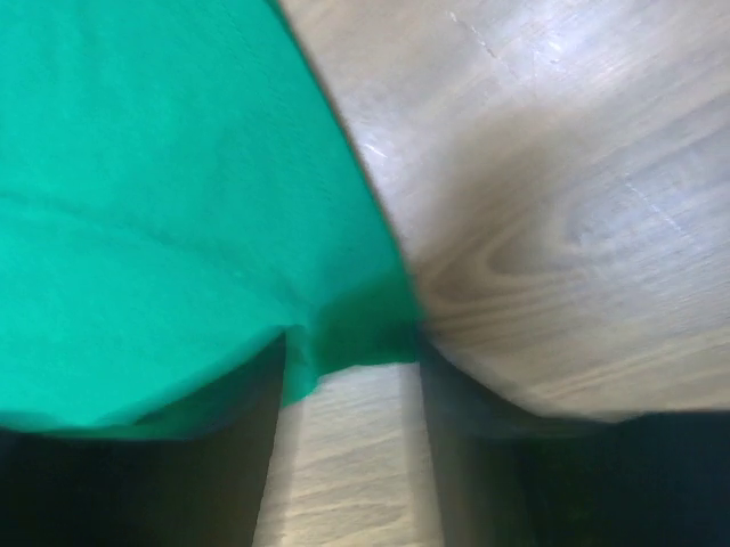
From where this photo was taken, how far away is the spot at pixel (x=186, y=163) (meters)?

0.16

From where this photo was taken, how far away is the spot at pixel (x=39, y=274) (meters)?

0.20

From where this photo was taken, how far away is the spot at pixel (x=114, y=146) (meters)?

0.17

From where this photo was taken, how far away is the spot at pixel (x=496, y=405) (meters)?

0.08

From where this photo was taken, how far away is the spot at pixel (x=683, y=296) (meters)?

0.13

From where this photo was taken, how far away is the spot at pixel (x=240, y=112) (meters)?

0.15

